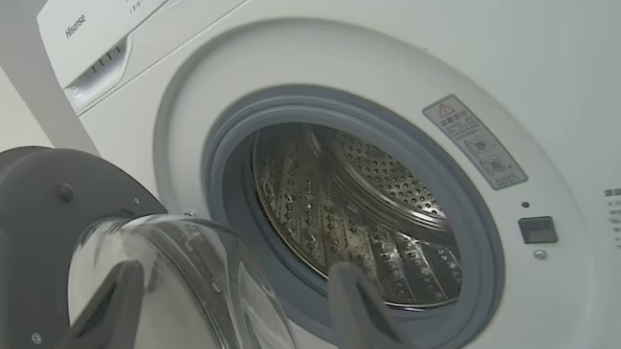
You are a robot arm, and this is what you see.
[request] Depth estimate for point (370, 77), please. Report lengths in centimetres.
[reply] 38.6 centimetres
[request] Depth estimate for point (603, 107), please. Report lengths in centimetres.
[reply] 30.0 centimetres
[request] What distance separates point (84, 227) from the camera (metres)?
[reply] 0.357 metres
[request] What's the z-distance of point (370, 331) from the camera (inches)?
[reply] 3.4 inches
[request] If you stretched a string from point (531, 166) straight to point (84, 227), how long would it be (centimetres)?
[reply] 33.4 centimetres
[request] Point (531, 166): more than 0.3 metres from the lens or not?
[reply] yes
